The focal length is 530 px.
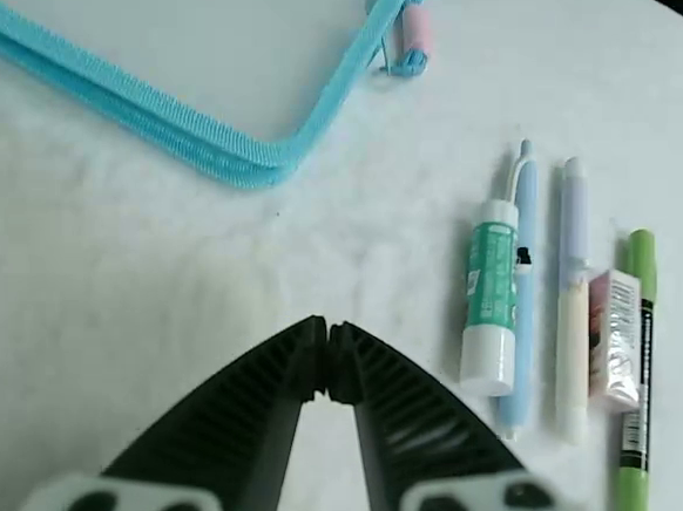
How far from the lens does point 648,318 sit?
23.7 cm

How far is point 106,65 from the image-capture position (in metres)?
0.221

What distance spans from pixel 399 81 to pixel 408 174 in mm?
63

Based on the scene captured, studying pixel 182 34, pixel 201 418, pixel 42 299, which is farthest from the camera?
pixel 182 34

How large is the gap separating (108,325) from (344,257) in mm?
98

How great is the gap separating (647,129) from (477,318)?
0.663 ft

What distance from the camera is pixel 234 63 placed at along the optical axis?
27.2 centimetres

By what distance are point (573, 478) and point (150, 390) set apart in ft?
0.539

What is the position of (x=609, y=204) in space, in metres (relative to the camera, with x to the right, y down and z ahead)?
(0.144, -0.027, 0.286)

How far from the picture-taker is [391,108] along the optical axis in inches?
11.19

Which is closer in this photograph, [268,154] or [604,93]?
[268,154]

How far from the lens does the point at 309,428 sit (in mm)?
192

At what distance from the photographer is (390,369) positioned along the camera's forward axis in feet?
0.373

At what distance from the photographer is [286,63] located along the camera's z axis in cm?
28.1

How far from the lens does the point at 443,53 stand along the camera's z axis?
0.315m

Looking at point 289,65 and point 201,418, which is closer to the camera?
point 201,418

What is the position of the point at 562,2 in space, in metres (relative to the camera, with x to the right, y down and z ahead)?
(0.153, -0.175, 0.368)
